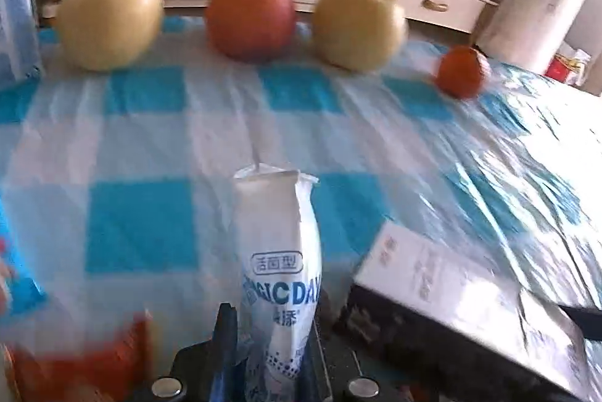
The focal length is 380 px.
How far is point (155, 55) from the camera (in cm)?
26.5
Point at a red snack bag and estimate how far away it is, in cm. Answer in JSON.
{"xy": [87, 381], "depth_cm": 10.6}
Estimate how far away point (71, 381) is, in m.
0.106
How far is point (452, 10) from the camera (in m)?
1.277
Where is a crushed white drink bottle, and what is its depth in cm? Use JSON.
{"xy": [279, 255], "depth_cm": 8.8}
